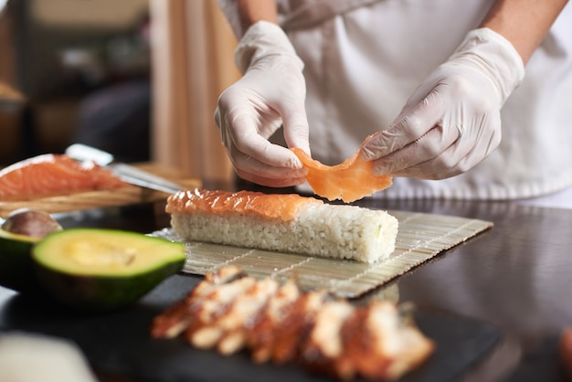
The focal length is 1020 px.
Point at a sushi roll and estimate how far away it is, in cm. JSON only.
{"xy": [282, 224], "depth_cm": 80.4}
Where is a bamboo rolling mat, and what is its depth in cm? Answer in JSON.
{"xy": [340, 271], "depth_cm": 75.2}
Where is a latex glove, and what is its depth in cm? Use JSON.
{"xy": [264, 109], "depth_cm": 93.1}
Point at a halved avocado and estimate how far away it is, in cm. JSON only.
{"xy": [103, 265], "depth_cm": 66.2}
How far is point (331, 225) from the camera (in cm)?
78.4
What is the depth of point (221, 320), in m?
0.618
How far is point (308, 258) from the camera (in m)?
0.793
